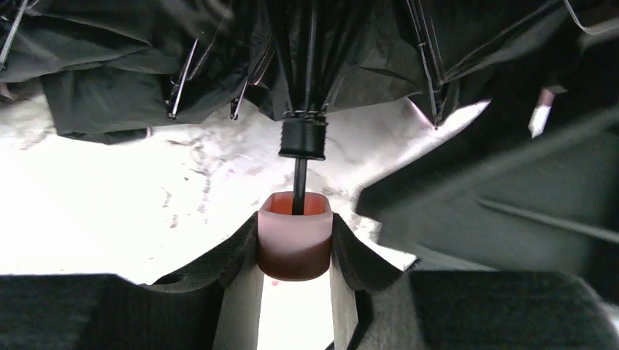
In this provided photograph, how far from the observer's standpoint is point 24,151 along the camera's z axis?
23.9 cm

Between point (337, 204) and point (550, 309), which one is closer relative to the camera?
point (550, 309)

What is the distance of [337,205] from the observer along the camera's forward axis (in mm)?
330

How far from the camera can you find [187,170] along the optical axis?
0.920ft

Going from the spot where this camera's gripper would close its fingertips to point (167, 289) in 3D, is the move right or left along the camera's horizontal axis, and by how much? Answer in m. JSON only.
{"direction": "left", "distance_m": 0.021}

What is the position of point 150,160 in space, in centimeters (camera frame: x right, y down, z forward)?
(-13.9, -1.5, 27.0)

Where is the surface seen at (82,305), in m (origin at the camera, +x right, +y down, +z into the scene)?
(-0.025, 0.014, 0.034)

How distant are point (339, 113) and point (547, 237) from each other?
10.12 inches

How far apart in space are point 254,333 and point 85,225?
0.21m

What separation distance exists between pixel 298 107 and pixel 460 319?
0.10m

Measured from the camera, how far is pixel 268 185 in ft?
1.00

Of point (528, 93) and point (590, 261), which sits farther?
point (528, 93)

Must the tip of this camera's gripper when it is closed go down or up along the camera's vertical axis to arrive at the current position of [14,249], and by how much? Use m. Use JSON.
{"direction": "down", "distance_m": 0.034}

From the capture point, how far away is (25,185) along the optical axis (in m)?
0.24

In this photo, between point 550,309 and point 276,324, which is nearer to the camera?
point 550,309

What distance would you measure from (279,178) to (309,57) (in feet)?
0.65

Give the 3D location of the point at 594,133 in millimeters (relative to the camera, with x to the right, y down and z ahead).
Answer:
(88, -14, 98)

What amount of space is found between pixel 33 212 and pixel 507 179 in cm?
30.8

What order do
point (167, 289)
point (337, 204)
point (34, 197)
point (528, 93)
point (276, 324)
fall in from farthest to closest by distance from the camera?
1. point (337, 204)
2. point (276, 324)
3. point (34, 197)
4. point (528, 93)
5. point (167, 289)

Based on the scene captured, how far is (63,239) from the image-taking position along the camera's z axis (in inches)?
9.52

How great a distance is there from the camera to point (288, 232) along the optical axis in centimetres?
11.7

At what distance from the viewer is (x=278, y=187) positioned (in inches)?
12.15

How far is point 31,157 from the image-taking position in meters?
0.24

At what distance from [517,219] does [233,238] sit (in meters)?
0.10

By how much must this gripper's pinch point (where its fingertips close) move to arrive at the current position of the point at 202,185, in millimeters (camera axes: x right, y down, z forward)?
(-92, -12, 134)

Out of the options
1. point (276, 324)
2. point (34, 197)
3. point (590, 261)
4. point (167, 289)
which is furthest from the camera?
point (276, 324)

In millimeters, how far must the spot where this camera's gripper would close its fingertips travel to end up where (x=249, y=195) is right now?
158
